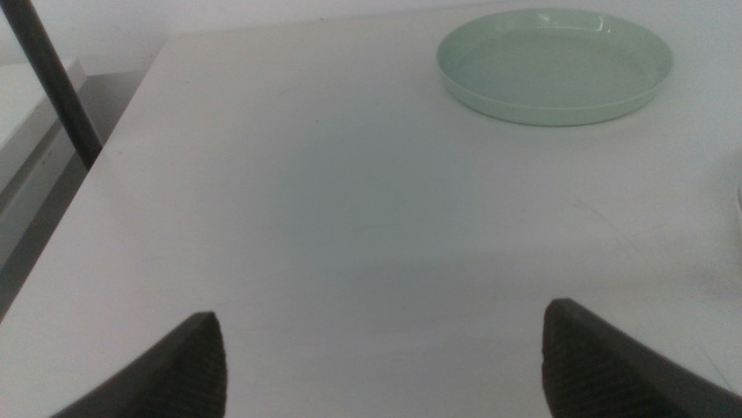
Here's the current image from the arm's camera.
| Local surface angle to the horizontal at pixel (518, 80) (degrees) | 0 |
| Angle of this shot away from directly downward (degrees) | 51 |
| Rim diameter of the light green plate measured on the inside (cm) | 18 |
